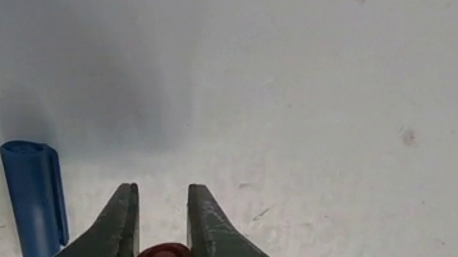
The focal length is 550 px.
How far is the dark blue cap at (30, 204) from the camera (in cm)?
14.0
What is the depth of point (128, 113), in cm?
15.5
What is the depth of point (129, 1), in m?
0.143
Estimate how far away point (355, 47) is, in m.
0.164
